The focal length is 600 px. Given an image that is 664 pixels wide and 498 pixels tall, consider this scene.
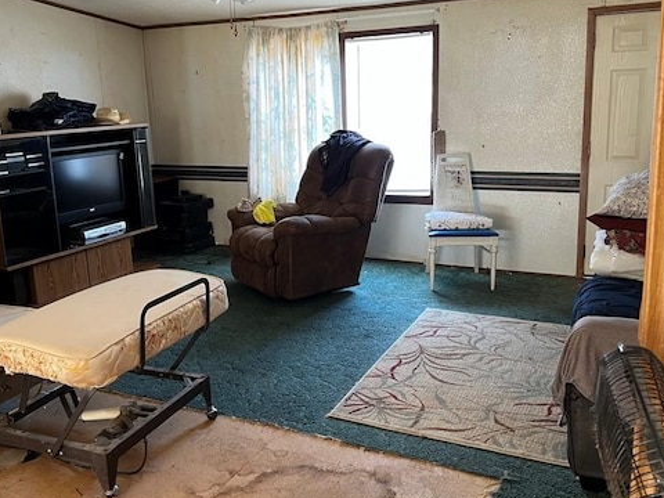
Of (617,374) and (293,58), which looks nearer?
(617,374)

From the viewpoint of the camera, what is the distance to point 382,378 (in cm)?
305

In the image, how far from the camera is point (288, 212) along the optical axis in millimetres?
4699

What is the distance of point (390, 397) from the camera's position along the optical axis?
9.35ft

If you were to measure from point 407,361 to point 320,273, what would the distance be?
115 cm

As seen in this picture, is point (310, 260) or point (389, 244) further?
point (389, 244)

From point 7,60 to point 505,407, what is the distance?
4150 mm

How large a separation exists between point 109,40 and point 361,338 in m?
3.75

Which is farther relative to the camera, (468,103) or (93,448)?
(468,103)

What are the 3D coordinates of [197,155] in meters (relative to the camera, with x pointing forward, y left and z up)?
(5.93, 1.36, 0.94)

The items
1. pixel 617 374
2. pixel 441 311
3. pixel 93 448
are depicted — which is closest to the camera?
pixel 617 374

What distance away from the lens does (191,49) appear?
18.5 feet

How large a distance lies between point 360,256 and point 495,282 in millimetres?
1085

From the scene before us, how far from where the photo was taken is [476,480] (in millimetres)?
2234

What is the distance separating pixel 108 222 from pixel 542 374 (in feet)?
11.1

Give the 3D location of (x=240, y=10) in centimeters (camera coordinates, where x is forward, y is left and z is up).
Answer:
(509, 80, 209)

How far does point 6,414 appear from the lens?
94.6 inches

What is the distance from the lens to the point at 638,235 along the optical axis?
9.00 ft

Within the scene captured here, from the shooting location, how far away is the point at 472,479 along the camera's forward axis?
2.24m

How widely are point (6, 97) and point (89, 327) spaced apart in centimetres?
310

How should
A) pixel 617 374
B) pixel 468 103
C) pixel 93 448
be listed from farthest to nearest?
pixel 468 103 → pixel 93 448 → pixel 617 374

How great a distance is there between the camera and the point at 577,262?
4.70m

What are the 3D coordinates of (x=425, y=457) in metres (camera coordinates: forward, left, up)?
(2.38, -0.36, -0.80)
